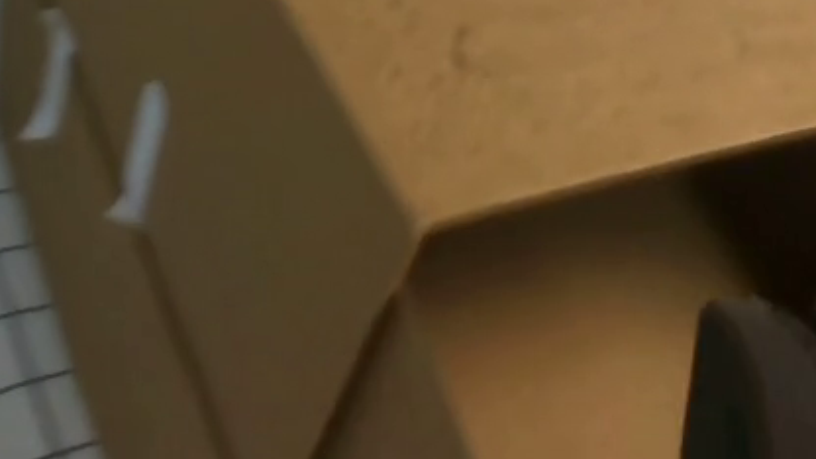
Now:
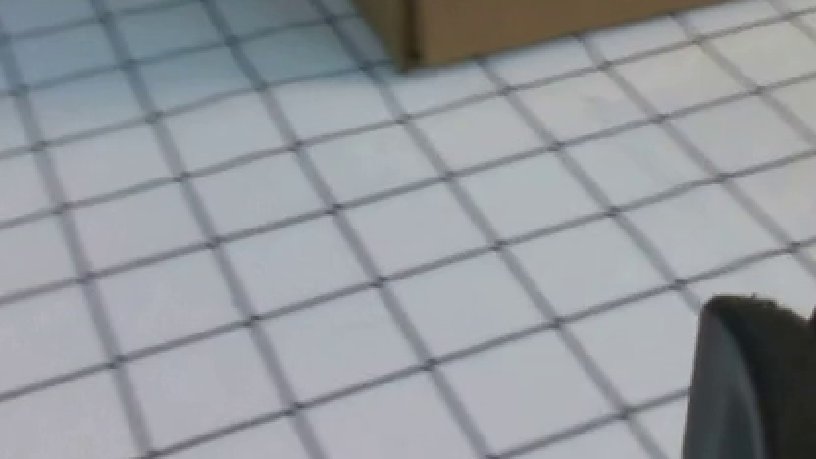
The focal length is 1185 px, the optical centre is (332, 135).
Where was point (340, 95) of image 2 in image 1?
out of view
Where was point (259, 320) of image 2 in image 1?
out of view
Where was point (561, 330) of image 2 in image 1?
out of view
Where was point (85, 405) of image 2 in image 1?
out of view
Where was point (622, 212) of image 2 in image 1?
out of view
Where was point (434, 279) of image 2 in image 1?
out of view
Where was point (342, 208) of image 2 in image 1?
out of view
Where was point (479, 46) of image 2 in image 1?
out of view
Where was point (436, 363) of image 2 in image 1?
out of view
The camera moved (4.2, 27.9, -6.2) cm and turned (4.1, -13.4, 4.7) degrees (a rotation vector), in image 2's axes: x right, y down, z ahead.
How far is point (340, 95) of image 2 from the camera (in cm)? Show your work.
Same point in image 1: out of view, so can't triangulate
Depth ≈ 48.0 cm
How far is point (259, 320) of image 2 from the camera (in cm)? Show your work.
Same point in image 1: out of view, so can't triangulate
Depth ≈ 39.3 cm
